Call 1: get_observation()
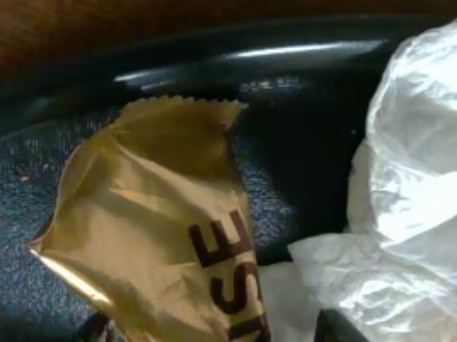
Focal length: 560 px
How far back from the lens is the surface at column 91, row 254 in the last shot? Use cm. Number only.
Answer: 8.0
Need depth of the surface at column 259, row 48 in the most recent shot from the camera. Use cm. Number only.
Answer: 9.4
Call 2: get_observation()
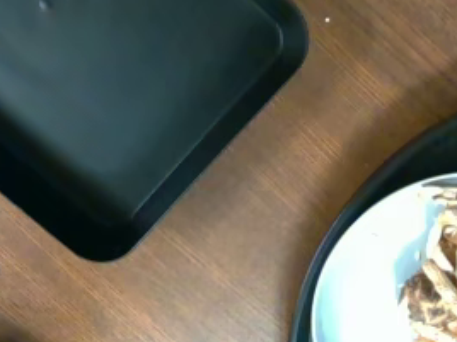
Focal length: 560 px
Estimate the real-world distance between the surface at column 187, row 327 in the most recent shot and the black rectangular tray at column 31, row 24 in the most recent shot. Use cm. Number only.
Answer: 22.3
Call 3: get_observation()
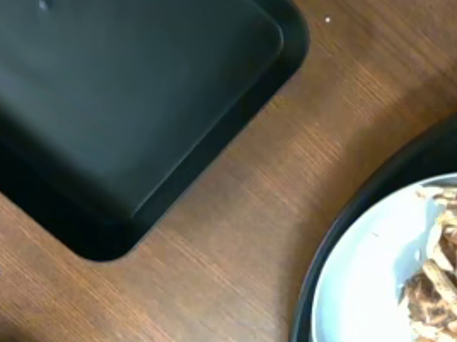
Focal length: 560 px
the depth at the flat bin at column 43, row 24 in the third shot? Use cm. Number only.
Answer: 33.7
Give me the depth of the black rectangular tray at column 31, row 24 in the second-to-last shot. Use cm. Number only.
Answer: 33.7
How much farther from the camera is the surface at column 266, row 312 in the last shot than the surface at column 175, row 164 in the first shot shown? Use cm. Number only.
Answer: 29.7
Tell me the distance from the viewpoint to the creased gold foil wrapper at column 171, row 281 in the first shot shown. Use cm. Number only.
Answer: 8.1
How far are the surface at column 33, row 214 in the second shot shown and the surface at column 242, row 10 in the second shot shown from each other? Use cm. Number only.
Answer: 17.9
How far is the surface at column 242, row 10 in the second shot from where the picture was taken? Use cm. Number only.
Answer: 33.4
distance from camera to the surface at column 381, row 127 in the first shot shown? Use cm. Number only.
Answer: 8.2
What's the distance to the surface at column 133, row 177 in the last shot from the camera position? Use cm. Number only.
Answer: 35.9
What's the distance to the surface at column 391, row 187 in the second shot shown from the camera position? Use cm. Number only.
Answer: 35.0
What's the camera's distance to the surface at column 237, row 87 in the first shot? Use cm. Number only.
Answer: 10.1
